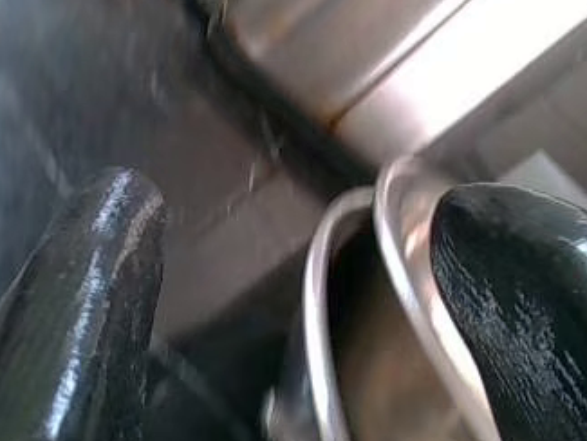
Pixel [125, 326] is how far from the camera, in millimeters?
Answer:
69 mm.
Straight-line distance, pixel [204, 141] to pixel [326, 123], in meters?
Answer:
0.071 m.
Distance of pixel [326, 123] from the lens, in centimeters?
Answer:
28.1 cm.
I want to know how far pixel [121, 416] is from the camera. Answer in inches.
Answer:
2.7 in.
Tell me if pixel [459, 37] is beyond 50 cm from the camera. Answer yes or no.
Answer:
No.
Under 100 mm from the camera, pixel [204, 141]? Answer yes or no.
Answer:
No.
